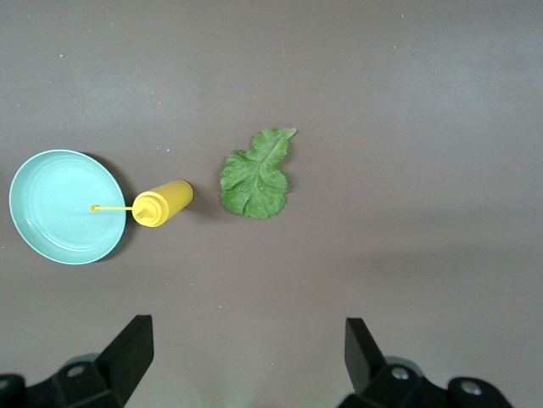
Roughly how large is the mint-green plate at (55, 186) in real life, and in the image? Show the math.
Actual span ~ 19.8 cm
Opposite edges: (26, 162), (108, 252)
Span in pixels = sqrt((108 - 26)**2 + (252 - 162)**2) = 122 px
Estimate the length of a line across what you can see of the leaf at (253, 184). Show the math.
Actual span ~ 14.1 cm
Opposite edges: (249, 216), (261, 133)
Span in pixels = sqrt((261 - 249)**2 + (216 - 133)**2) = 84 px
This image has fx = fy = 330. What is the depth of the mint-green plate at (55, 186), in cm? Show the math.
Depth = focal length * actual span / span in pixels = 330 * 19.8 / 122 = 53.6 cm
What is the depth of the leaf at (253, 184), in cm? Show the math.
Depth = focal length * actual span / span in pixels = 330 * 14.1 / 84 = 55.4 cm
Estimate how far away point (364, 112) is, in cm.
53.2
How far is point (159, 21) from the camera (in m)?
0.513
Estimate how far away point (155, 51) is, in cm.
52.2
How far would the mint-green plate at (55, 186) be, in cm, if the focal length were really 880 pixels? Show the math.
Depth = focal length * actual span / span in pixels = 880 * 19.8 / 122 = 142.8 cm
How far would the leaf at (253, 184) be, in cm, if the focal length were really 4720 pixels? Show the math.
Depth = focal length * actual span / span in pixels = 4720 * 14.1 / 84 = 792.3 cm
